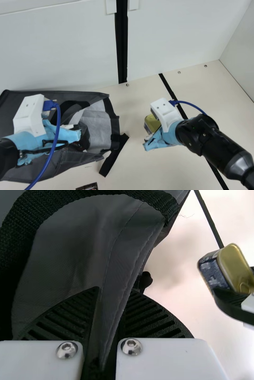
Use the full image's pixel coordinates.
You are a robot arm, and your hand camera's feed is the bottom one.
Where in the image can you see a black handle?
[6, 259]

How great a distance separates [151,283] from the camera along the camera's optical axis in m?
0.37

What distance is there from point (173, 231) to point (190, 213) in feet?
0.26

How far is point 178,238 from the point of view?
16.53 inches

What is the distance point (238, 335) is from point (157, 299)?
233 mm

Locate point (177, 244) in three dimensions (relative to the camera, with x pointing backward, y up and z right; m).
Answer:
(-0.416, 0.093, 0.115)

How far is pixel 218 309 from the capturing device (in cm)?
43.0

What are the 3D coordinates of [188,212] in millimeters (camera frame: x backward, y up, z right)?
(-446, 178, 151)

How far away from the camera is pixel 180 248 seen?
417mm

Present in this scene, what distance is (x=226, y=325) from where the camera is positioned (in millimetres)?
433

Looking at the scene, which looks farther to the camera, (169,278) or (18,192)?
(169,278)

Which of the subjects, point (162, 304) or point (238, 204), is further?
point (238, 204)

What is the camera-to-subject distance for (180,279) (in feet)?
1.32

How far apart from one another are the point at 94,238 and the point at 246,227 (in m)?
0.48

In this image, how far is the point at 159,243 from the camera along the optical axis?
0.40 meters

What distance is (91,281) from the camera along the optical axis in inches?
10.64

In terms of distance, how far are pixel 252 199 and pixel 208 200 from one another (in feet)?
0.64

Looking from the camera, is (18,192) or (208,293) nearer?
(18,192)
